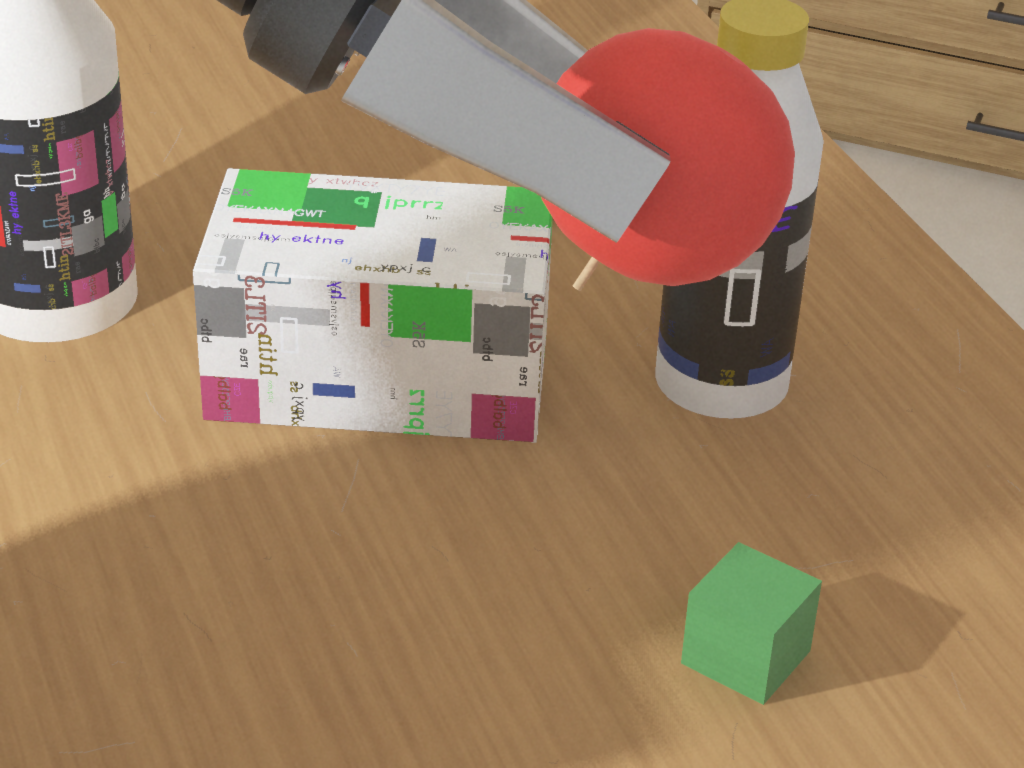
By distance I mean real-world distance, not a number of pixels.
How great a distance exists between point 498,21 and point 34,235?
0.276m

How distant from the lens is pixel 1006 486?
755 millimetres

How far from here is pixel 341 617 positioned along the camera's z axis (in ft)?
2.258

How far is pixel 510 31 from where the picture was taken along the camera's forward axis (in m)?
0.565

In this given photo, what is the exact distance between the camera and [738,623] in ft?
2.137

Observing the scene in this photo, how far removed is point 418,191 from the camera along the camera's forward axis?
77.6 centimetres

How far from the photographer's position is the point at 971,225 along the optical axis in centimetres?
250.3

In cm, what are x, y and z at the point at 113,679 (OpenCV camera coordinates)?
(-12.6, 9.3, 66.2)

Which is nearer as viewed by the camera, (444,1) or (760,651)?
(444,1)

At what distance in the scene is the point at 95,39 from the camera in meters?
0.752

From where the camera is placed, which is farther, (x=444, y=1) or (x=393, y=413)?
(x=393, y=413)

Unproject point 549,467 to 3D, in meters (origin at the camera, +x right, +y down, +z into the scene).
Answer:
(0.013, 0.030, 0.755)

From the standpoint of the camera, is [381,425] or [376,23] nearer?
[376,23]

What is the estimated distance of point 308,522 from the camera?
2.381 ft

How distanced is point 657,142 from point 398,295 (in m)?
0.246

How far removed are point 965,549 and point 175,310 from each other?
1.043 ft

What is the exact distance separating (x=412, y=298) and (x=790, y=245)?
0.135 meters
